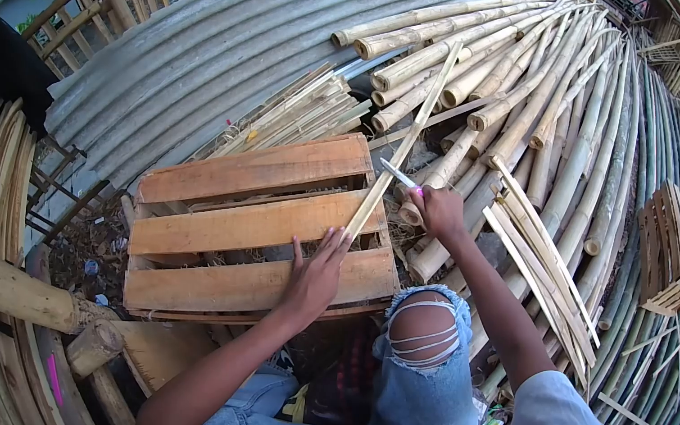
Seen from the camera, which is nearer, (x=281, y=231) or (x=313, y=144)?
(x=281, y=231)

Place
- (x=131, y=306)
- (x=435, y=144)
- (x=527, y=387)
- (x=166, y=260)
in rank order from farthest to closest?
1. (x=435, y=144)
2. (x=166, y=260)
3. (x=131, y=306)
4. (x=527, y=387)

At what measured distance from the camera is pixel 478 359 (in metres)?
0.784

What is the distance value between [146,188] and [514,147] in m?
1.111

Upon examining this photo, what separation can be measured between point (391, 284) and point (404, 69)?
706 millimetres

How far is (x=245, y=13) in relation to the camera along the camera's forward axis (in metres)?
0.702

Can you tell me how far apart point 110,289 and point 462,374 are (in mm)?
1270

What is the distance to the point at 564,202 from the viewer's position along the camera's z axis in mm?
689

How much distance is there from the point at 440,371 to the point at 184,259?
69.7 cm

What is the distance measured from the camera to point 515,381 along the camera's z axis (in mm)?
278

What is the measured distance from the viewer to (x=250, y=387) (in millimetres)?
493

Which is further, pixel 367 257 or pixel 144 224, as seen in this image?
pixel 144 224

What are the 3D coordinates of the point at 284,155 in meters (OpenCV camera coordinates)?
(-0.115, -0.118, 0.561)

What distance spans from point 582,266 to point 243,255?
133.7 centimetres

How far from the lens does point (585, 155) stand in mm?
761

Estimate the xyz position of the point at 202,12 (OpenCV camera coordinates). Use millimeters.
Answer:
(-435, -622, 623)

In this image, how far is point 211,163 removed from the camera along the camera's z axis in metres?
0.577

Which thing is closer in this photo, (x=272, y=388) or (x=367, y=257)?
(x=367, y=257)

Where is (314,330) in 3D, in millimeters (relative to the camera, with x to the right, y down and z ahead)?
(-75, 360, 783)

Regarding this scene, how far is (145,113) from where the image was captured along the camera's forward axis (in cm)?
72.8

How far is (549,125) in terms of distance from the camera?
77.6cm

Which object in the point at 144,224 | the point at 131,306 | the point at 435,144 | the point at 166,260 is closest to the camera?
the point at 131,306

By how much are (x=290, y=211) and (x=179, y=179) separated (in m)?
0.295
